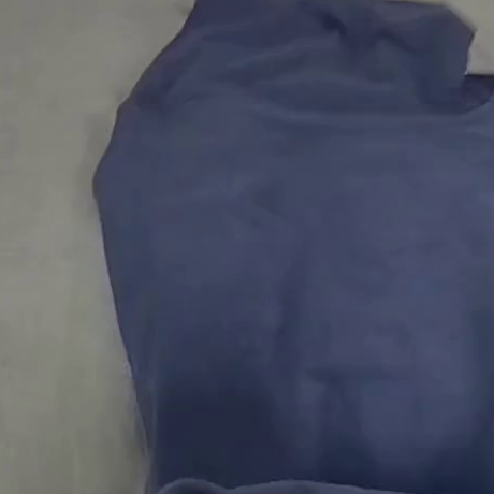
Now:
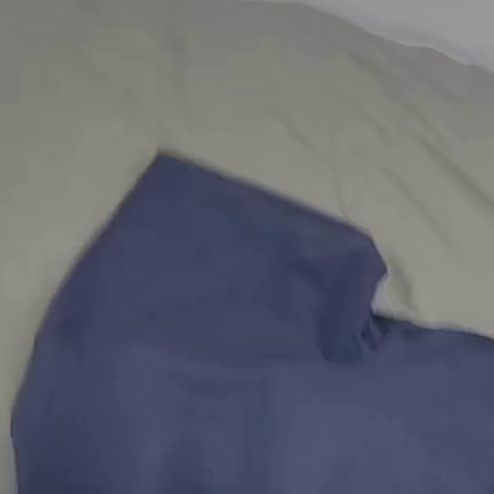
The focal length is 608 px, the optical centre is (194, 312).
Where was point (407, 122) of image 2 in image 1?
out of view
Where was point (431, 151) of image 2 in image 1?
out of view
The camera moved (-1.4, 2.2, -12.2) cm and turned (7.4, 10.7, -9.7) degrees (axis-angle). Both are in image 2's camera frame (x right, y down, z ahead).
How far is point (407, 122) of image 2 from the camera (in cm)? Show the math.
Match in image 1: out of view, so can't triangulate
Estimated depth ≈ 65.9 cm
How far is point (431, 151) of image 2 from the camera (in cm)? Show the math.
Match in image 1: out of view, so can't triangulate
Estimated depth ≈ 61.1 cm
